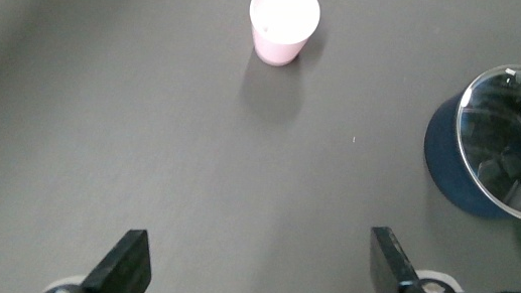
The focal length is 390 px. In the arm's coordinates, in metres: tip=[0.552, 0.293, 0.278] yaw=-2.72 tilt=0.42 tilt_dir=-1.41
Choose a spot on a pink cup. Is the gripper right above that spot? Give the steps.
Pink cup: at (284, 8)
Going straight down, the gripper lands at: (251, 243)
Offset right in the image ≈ 0.035 m
Offset up in the image ≈ 0.253 m
Image right, in the arm's axes = (cos(yaw), sin(yaw)) = (cos(-2.72), sin(-2.72)) = (-0.912, -0.409)
Image up, in the arm's axes = (-sin(yaw), cos(yaw)) = (0.409, -0.912)
Move = offset right * image right + offset up * image up = 0.035 * (-0.912, -0.409) + 0.253 * (0.409, -0.912) = (0.072, -0.245) m
Goal = tip + move = (0.552, 0.293) + (0.072, -0.245) = (0.624, 0.048) m
Length of the move = sqrt(0.072^2 + (-0.245)^2) = 0.255 m
Lined up (within 0.02 m)? 0.255 >= 0.02, so no
